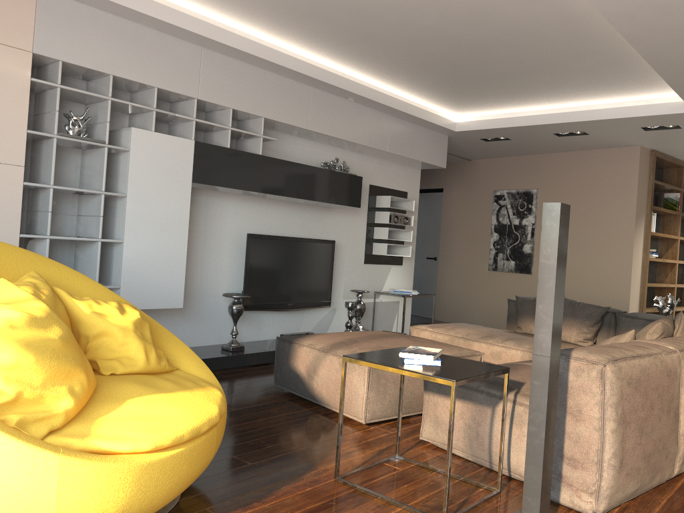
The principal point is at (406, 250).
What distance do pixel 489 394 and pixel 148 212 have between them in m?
2.80

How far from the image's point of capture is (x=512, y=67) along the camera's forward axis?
16.6ft

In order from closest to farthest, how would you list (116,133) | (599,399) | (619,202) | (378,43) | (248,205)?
(599,399) < (116,133) < (378,43) < (248,205) < (619,202)

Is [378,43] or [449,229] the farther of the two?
[449,229]

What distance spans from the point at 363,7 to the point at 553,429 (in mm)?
3056

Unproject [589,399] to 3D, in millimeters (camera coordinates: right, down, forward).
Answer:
(760, 620, 2444)

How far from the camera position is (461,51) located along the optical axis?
4.75 m

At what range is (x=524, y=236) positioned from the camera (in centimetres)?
809

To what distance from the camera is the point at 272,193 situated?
5.10 meters

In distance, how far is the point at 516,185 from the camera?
8275mm

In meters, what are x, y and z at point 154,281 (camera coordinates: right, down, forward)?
(-1.84, 0.23, 4.29)

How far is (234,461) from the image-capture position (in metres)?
2.77

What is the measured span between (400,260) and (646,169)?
319 centimetres

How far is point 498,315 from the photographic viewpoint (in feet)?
27.5

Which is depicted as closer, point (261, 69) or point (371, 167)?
point (261, 69)

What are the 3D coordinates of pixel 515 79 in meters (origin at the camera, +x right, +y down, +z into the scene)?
(1.00, -1.57, 5.37)

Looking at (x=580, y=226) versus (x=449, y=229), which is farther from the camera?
(x=449, y=229)

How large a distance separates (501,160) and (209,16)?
5021mm

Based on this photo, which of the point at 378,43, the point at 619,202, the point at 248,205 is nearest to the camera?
the point at 378,43

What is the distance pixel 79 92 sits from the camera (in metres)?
3.82

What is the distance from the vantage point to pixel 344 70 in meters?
5.47

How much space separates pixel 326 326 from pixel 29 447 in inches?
185

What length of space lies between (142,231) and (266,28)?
1.80m
